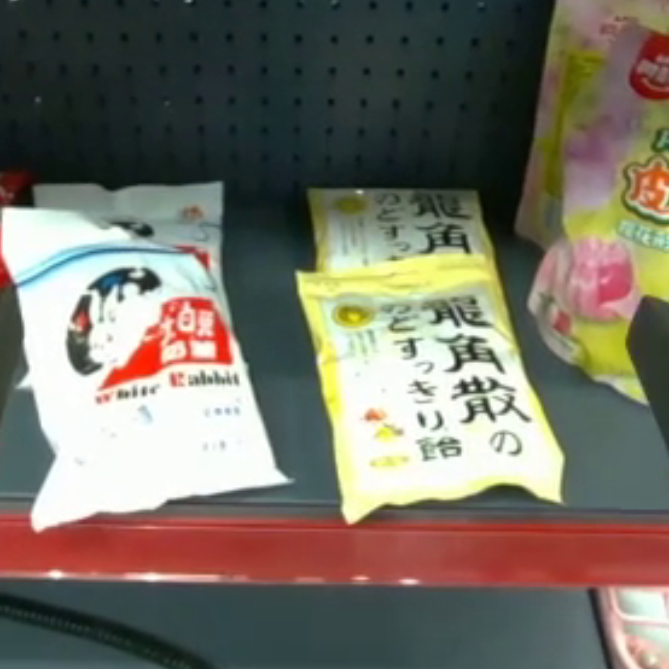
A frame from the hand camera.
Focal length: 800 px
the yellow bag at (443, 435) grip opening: 11.3 cm
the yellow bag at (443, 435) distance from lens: 41.8 cm
